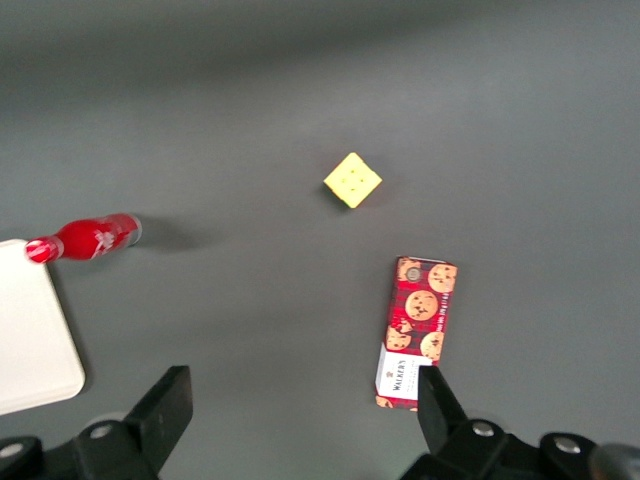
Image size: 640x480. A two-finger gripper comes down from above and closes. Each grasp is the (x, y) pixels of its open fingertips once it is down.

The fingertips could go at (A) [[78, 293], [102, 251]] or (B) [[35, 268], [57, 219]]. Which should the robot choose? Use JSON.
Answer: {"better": "B", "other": "misses"}

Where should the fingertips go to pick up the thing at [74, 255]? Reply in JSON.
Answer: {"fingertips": [[54, 277], [62, 218]]}

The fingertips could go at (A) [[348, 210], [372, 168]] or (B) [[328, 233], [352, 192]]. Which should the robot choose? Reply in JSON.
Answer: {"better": "A", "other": "finger_hits_object"}

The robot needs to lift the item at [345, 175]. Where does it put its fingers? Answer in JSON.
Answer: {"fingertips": [[332, 162], [368, 199]]}

